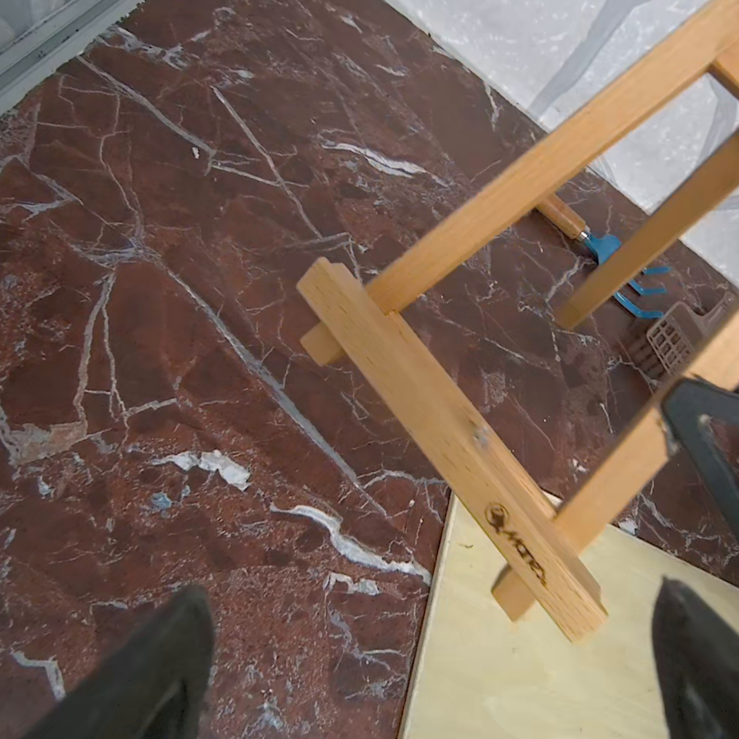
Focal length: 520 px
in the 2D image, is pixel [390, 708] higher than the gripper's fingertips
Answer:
no
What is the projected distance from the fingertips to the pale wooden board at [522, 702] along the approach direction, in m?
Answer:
0.136
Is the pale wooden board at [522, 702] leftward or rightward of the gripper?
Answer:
right
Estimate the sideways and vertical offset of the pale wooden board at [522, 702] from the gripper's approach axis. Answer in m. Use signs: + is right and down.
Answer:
[0.062, 0.280]
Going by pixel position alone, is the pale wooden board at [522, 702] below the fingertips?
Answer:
yes
